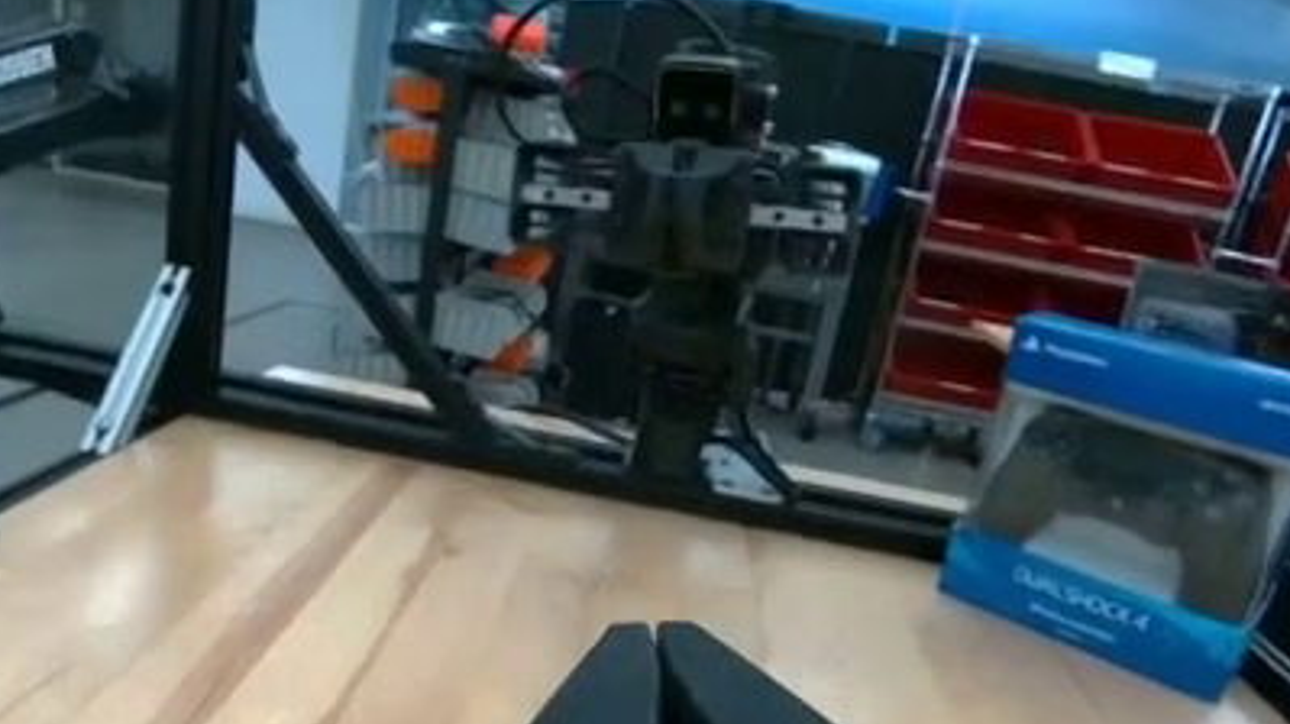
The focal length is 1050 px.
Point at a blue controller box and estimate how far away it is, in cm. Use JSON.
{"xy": [1159, 447], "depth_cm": 57.8}
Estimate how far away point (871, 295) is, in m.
3.999
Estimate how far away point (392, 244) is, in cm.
264.1
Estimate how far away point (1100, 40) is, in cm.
416.9
